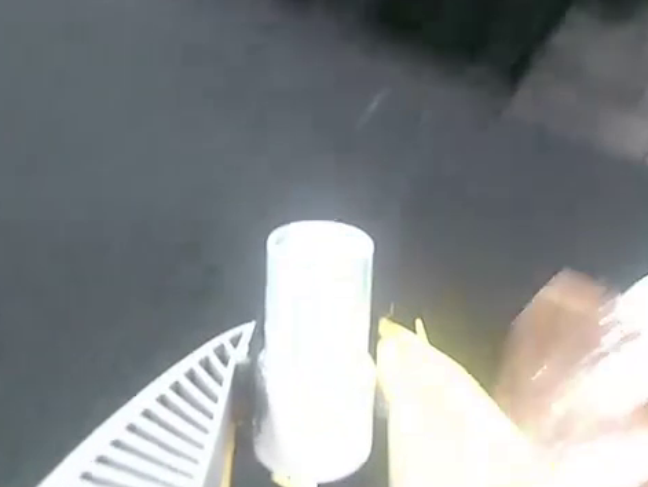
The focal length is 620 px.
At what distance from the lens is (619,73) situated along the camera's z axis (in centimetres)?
152.0

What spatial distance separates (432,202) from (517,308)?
0.09 meters

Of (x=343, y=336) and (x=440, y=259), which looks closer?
(x=343, y=336)

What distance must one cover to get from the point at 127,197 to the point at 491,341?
25.3 cm

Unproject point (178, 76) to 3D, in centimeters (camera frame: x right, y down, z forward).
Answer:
(-10.8, -12.4, 46.6)

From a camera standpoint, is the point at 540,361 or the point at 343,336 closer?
the point at 343,336

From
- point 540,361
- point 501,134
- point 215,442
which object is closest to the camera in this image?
point 215,442

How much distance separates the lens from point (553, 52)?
1539 mm

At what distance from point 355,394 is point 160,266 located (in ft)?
0.98

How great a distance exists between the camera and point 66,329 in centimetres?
37.7

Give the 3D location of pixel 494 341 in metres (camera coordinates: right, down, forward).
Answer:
(0.107, 0.062, 0.391)

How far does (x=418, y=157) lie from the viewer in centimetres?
44.9

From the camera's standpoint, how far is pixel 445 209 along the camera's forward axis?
43.1 centimetres

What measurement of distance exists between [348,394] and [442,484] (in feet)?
0.11

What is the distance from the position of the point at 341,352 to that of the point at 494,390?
0.961ft

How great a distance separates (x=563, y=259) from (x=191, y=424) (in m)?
0.37

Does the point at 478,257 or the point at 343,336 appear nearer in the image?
the point at 343,336

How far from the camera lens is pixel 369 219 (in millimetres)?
424

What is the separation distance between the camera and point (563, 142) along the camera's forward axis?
0.46 meters

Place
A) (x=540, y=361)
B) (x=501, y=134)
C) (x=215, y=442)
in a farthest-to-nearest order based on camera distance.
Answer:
(x=501, y=134) > (x=540, y=361) > (x=215, y=442)

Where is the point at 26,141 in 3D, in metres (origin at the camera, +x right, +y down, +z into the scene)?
(-0.203, -0.070, 0.433)

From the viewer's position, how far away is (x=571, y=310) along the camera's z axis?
1.131 ft

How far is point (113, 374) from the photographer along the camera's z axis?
0.37 m
